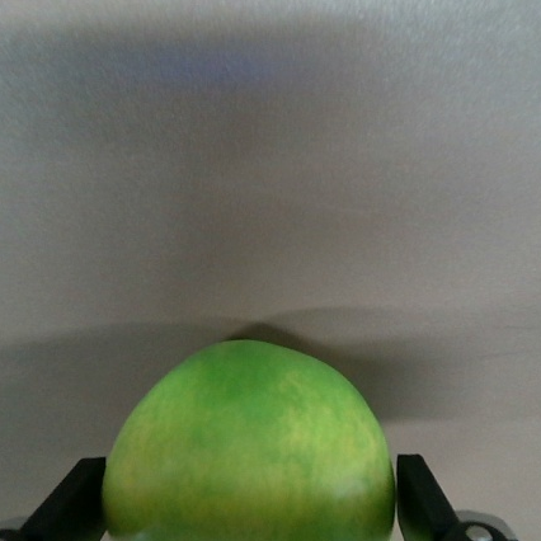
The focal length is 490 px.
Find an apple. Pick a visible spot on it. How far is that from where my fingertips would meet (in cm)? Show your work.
Where the fingertips would meet: at (252, 465), depth: about 16.4 cm
Apple: at (249, 478), depth: about 11.1 cm
Ahead = object depth - fingertip depth = 11.1 - 16.4 = -5.3 cm
Right of the fingertips: about 0.3 cm
Down from the fingertips: about -1.6 cm
Total distance = sqrt(ahead^2 + right^2 + down^2) = sqrt((-5.3)^2 + 0.3^2 + (-1.6)^2) = 5.5 cm
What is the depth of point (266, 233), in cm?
14.7
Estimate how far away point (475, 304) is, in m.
0.16
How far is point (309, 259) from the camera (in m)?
0.15
